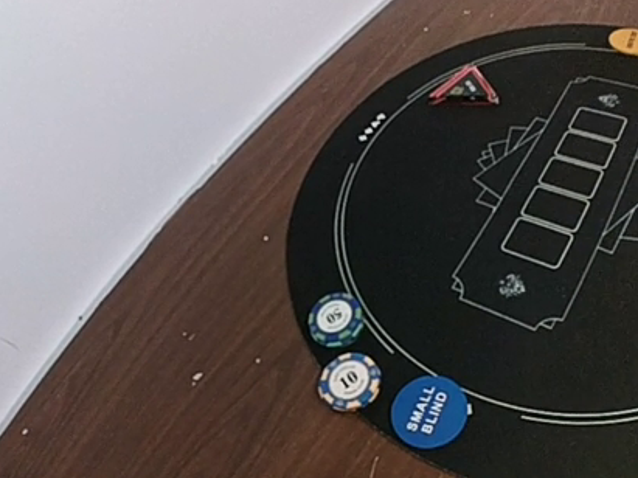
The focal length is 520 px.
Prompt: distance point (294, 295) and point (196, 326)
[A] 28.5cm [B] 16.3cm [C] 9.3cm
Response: C

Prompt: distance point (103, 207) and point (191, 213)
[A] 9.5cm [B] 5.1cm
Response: A

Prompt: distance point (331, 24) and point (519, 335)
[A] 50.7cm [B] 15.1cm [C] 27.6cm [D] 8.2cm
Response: A

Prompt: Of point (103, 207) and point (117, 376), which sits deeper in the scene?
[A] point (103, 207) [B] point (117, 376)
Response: A

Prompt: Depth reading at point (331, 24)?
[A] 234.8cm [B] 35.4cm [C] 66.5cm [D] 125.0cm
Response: C

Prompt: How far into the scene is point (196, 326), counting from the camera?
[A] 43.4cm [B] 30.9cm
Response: A

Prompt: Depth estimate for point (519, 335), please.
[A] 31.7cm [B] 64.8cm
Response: A

